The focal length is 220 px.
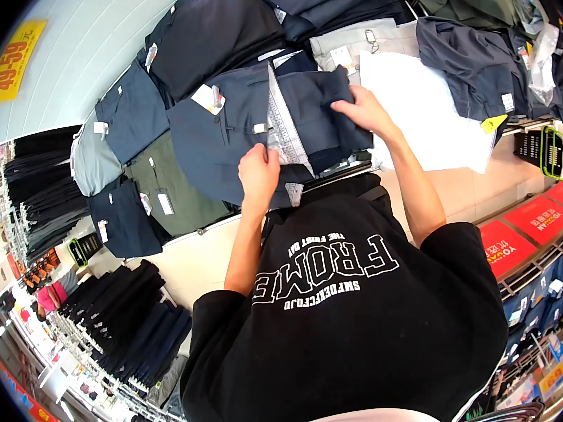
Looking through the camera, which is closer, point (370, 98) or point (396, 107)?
point (370, 98)

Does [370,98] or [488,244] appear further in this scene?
[488,244]

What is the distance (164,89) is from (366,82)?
574 mm

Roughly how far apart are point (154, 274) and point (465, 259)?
2.23 metres

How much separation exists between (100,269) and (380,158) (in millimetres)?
3106

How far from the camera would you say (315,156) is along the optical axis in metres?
0.47

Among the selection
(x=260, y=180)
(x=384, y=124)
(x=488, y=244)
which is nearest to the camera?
(x=384, y=124)

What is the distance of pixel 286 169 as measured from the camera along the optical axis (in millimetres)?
485

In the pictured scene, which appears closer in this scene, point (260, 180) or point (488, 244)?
point (260, 180)

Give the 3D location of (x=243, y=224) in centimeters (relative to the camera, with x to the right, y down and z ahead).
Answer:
(-7.2, 2.6, 41.0)

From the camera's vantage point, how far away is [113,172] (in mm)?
642

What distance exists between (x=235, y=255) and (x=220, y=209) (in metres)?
0.26

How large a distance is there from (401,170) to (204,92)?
45.2cm

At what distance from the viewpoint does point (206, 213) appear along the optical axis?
61.8 cm

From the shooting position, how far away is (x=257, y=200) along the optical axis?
40.1 cm

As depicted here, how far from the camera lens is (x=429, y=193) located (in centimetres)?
31.4

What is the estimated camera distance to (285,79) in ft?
1.34

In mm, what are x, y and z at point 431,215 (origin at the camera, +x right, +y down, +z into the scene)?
(264, 8, 316)

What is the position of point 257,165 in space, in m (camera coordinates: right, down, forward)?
(-0.047, -0.085, 0.402)

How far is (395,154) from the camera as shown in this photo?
13.05 inches

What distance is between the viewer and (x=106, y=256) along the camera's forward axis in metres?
1.96

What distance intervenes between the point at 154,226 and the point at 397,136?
794mm

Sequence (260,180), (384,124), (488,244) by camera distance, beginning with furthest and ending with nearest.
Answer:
(488,244) → (260,180) → (384,124)
